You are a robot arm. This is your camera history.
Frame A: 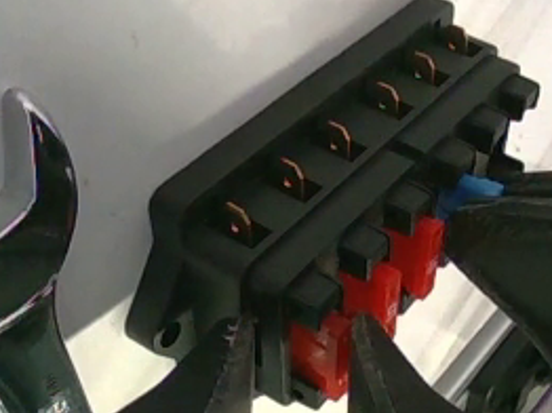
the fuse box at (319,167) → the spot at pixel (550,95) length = 7.6 in
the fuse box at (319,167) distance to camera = 6.2 in
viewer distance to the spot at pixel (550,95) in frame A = 12.6 in
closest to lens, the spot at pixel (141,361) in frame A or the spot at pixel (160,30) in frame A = The spot at pixel (160,30) in frame A
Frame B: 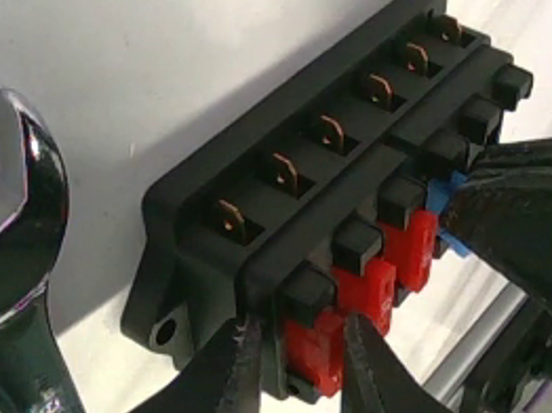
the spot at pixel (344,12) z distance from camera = 6.9 in
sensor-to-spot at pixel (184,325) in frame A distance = 6.1 in
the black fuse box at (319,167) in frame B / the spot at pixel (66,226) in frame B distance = 2.1 in
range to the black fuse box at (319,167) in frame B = 6.2 in
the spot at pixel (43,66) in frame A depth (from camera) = 4.5 in
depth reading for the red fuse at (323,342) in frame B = 5.8 in
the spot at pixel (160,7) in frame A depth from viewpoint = 5.1 in
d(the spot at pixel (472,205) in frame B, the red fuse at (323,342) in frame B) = 1.5 in
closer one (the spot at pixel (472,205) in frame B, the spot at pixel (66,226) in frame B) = The spot at pixel (66,226) in frame B
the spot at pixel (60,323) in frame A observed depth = 5.5 in
